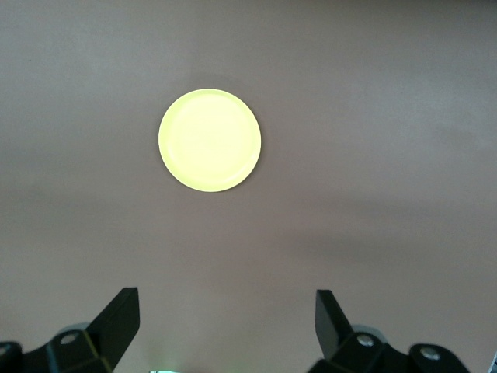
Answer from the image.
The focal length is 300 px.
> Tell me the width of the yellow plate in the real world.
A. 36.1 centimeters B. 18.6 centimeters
B
